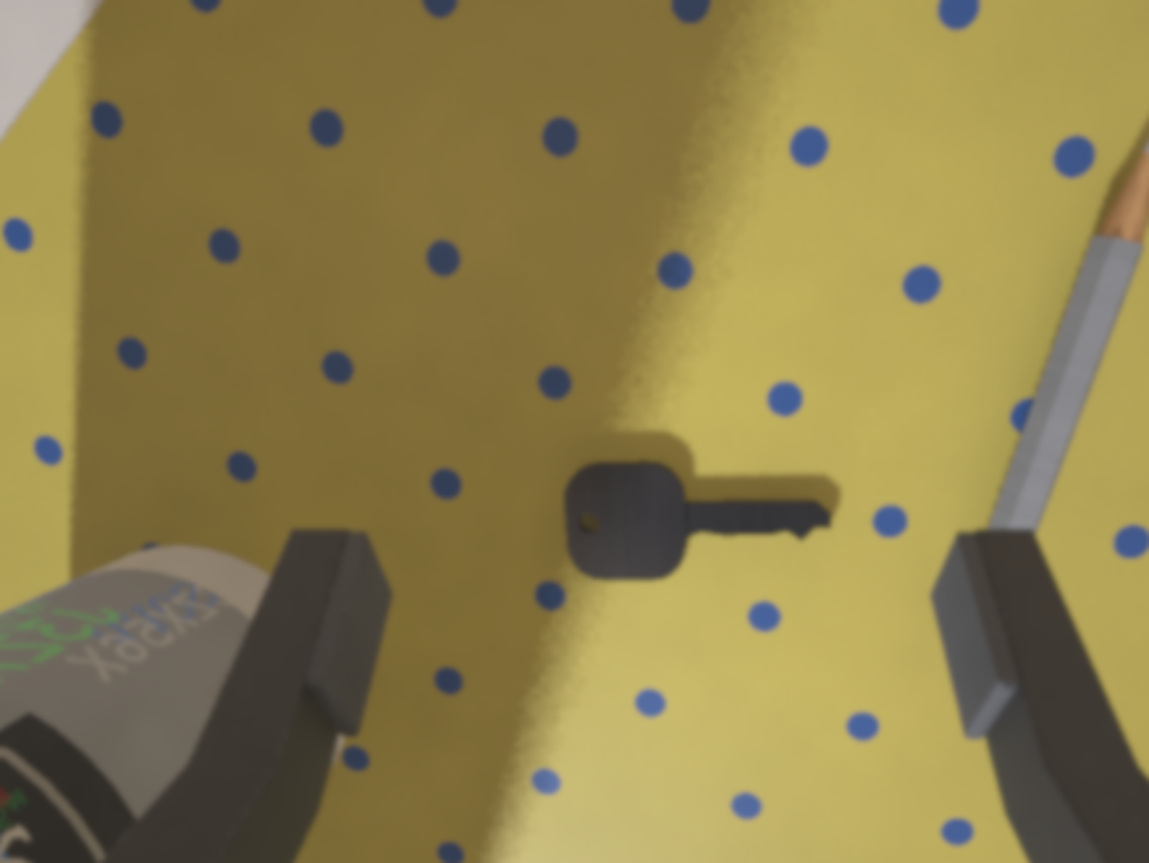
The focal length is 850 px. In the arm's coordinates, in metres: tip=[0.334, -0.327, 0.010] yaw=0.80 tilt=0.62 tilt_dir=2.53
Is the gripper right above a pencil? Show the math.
Pencil: pixel (1079, 350)
Going straight down, the gripper lands at: (698, 451)
Gap right in the image ~ 0.065 m
Gap up in the image ~ 0.021 m
Image right, in the arm's axes = (cos(yaw), sin(yaw)) = (cos(0.80), sin(0.80)) = (0.697, 0.717)
Image up, in the arm's axes = (-sin(yaw), cos(yaw)) = (-0.717, 0.697)
Move = gap right * image right + gap up * image up = 0.065 * (0.697, 0.717) + 0.021 * (-0.717, 0.697) = (0.030, 0.061) m
New position = tip + move = (0.334, -0.327) + (0.030, 0.061) = (0.364, -0.266) m
Distance to move = sqrt(0.030**2 + 0.061**2) = 0.068 m
Lined up (within 0.02 m)? 0.068 >= 0.02, so no
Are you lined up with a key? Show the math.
Key: pixel (662, 520)
Going straight down, the gripper lands at: (698, 451)
Gap right in the image ~ -0.007 m
Gap up in the image ~ -0.013 m
Image right, in the arm's axes = (cos(yaw), sin(yaw)) = (cos(0.80), sin(0.80)) = (0.697, 0.717)
Image up, in the arm's axes = (-sin(yaw), cos(yaw)) = (-0.717, 0.697)
Move = gap right * image right + gap up * image up = -0.007 * (0.697, 0.717) + (-0.013) * (-0.717, 0.697) = (0.004, -0.014) m
New position = tip + move = (0.334, -0.327) + (0.004, -0.014) = (0.338, -0.341) m
Distance to move = sqrt(0.004**2 + (-0.014)**2) = 0.015 m
Lined up (within 0.02 m)? 0.015 < 0.02, so yes
